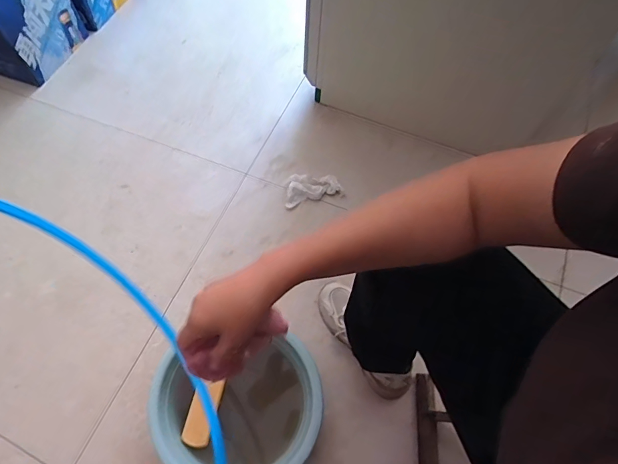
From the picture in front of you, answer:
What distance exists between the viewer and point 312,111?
1.154m

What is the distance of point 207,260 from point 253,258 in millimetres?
113

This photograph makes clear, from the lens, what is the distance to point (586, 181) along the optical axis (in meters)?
0.297

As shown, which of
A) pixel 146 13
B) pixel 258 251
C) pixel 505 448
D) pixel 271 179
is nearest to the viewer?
pixel 505 448

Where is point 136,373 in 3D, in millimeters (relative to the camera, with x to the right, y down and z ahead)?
(-389, 317, 786)

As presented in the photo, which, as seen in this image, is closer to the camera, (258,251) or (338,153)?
(258,251)

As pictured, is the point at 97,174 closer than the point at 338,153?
Yes

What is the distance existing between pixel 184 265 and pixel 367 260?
0.608 m

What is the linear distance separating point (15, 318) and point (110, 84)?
0.776 metres

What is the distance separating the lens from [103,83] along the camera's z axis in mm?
1165

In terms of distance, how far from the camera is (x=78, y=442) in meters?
0.712

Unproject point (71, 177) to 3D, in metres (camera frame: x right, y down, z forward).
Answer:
(-0.630, -0.145, 0.936)

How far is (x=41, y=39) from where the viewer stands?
108.8cm

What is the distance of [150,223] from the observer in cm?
95.9

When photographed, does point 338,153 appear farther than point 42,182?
Yes

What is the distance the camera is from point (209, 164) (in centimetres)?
104.7

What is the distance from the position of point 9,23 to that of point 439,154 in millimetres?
1262

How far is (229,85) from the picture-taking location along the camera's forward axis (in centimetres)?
113.2

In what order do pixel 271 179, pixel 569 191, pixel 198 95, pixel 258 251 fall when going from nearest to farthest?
pixel 569 191, pixel 258 251, pixel 271 179, pixel 198 95

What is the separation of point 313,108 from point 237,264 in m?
0.540

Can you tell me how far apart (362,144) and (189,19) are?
0.786 meters

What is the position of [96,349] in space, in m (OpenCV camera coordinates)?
(-0.485, 0.267, 0.792)

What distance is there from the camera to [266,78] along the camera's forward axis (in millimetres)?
1129
